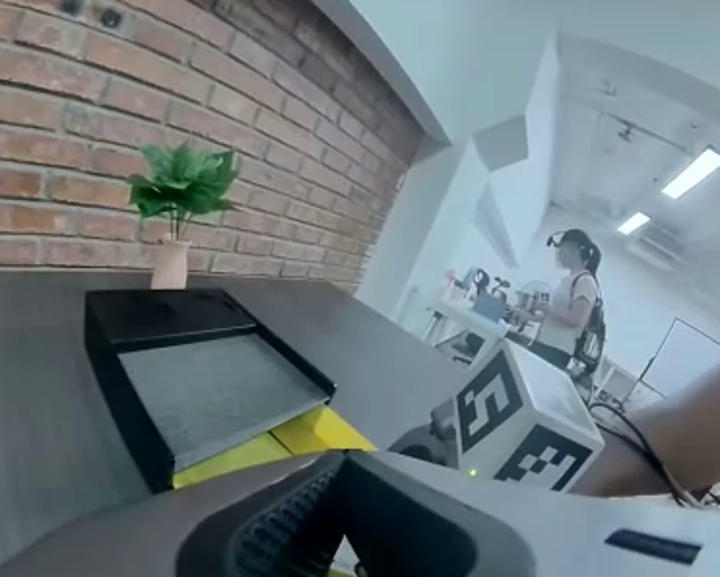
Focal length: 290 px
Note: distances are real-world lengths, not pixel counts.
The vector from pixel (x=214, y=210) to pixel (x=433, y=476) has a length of 42.0 cm.
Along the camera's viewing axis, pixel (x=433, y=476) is 8.5 cm out.
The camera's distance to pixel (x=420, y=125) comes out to 109.9 cm.
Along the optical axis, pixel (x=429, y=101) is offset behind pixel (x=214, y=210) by 44.1 cm.
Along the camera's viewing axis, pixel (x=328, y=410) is 32.4 cm out.
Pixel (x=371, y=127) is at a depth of 89.5 cm.
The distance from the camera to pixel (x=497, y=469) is 12.7 cm.
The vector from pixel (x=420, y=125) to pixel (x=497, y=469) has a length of 124.3 cm.
